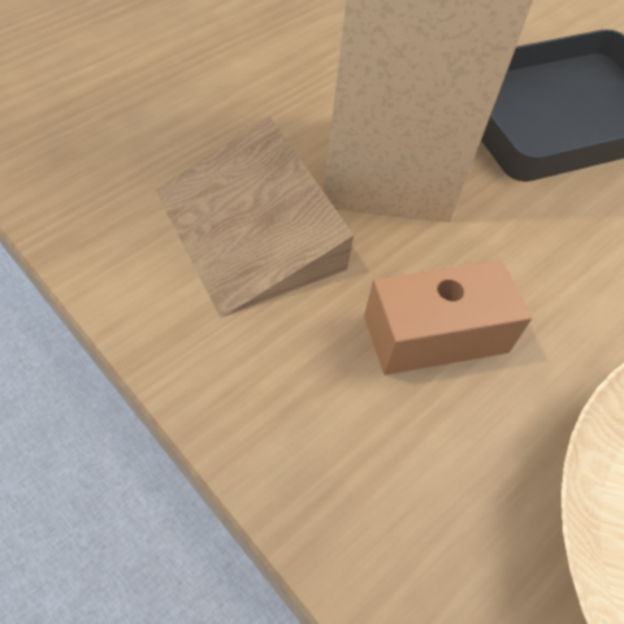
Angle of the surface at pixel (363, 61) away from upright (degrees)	0
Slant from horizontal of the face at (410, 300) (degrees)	0
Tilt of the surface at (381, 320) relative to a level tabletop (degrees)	88
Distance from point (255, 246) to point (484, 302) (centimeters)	12
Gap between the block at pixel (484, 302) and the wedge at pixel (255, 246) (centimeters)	3
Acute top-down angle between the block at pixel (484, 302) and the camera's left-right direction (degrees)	14
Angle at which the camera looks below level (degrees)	56
